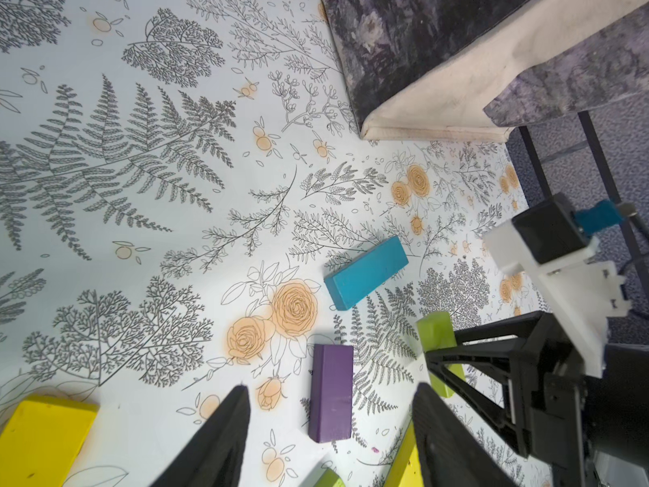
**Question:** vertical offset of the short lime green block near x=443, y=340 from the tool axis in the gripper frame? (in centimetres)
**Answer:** 8.9 centimetres down

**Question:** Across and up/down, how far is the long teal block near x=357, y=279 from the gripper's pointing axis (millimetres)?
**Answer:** 26 millimetres right and 44 millimetres down

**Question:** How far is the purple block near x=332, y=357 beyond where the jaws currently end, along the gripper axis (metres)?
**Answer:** 0.086 metres

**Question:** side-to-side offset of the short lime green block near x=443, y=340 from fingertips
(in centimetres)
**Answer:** 10.0 centimetres right

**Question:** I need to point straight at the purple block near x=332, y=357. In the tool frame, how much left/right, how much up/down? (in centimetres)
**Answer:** 0.5 centimetres right and 7.9 centimetres down

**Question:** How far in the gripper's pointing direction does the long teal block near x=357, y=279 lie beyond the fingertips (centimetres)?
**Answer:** 13.3 centimetres

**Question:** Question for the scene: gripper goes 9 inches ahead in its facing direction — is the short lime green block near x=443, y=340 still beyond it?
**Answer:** no

